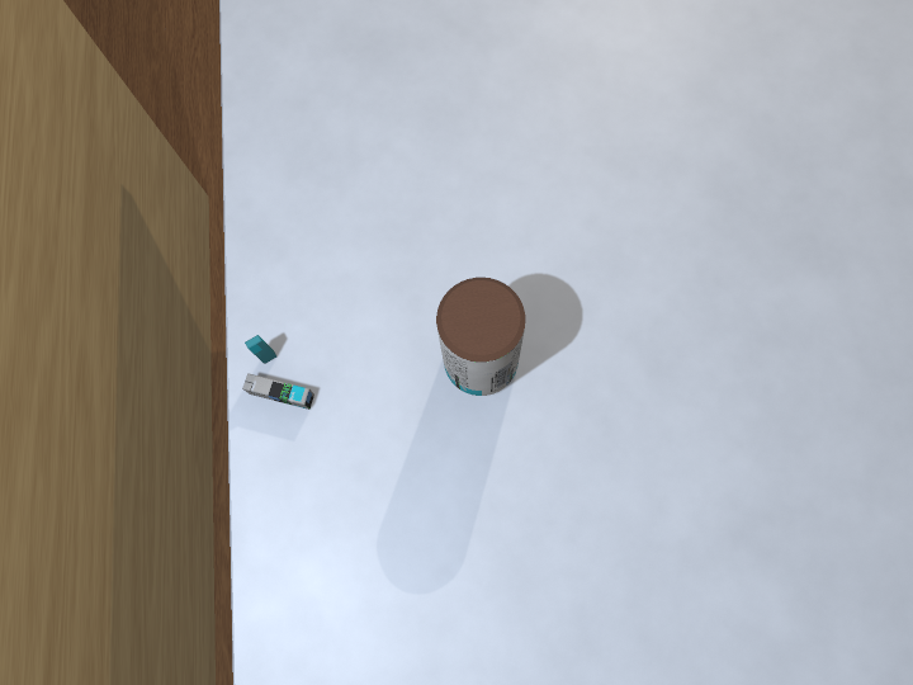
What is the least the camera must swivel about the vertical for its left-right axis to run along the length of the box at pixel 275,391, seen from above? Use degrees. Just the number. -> 15
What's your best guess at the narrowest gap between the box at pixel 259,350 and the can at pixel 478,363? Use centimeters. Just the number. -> 15.0
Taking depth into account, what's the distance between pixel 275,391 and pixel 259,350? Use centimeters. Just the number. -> 3.7
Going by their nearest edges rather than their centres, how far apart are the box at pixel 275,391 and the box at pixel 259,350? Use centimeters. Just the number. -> 1.5
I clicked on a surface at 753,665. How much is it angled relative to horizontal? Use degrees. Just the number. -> 0
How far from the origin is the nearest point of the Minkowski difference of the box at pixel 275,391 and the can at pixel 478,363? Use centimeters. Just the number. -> 11.7
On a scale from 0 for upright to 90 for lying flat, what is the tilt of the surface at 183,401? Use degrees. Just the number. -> 0
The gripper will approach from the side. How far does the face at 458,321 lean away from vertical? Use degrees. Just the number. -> 90
